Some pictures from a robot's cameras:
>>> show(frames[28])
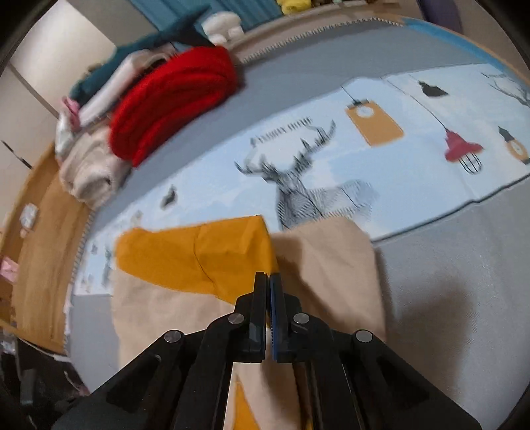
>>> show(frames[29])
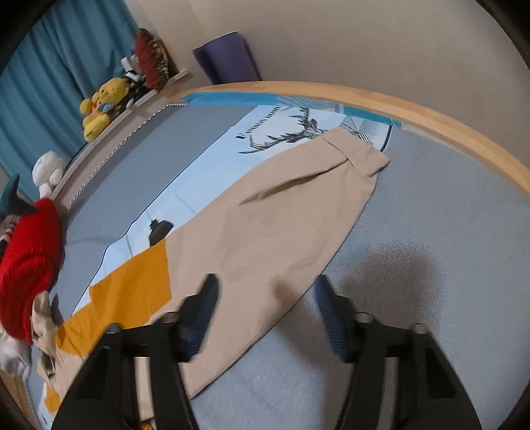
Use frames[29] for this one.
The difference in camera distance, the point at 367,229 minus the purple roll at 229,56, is -472 millimetres.
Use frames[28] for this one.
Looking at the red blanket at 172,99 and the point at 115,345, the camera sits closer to the point at 115,345.
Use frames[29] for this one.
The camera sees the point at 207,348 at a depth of 176 millimetres.
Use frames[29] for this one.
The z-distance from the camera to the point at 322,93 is 316 millimetres.
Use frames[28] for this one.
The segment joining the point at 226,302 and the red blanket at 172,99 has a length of 666 millimetres.
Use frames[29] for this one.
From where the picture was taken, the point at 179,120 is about 602 millimetres away.
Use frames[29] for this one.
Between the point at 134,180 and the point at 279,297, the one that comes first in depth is the point at 279,297.
